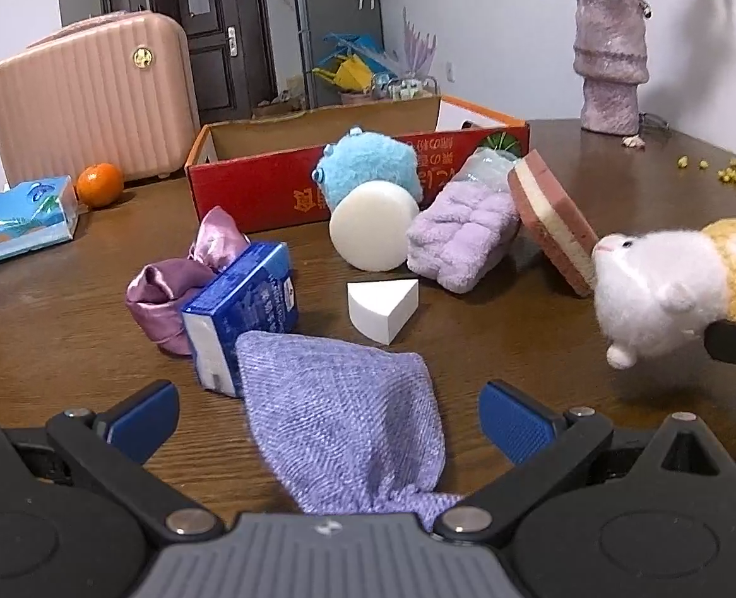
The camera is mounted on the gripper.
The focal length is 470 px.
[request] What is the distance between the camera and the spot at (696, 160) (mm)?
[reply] Around 561mm
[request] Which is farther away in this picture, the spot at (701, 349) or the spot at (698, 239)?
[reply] The spot at (701, 349)
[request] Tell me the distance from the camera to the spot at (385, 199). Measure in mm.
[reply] Around 312mm
